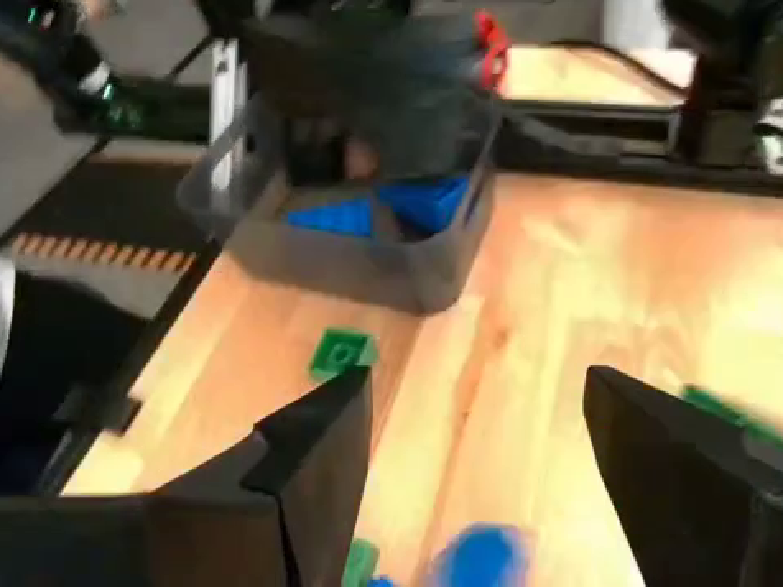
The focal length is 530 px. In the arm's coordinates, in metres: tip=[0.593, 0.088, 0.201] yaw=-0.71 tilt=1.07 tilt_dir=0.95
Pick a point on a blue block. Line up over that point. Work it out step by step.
Blue block: at (481, 554)
Where the gripper would land: below the picture
Error right in the picture ≈ -0.020 m
Error up in the picture ≈ 0.016 m
Picture right, in the arm's axes = (cos(yaw), sin(yaw)) = (cos(-0.71), sin(-0.71)) = (0.758, -0.652)
Picture up, in the arm's axes = (-sin(yaw), cos(yaw)) = (0.652, 0.758)
Move = error right × picture right + error up × picture up = -0.020 × (0.758, -0.652) + 0.016 × (0.652, 0.758) = (-0.005, 0.025) m
New position = tip + move = (0.593, 0.088) + (-0.005, 0.025) = (0.588, 0.113) m
Length of the move = √((-0.005)² + 0.025²) = 0.025 m
Lined up before moving (within 0.02 m)? 0.025 ≥ 0.02, so no
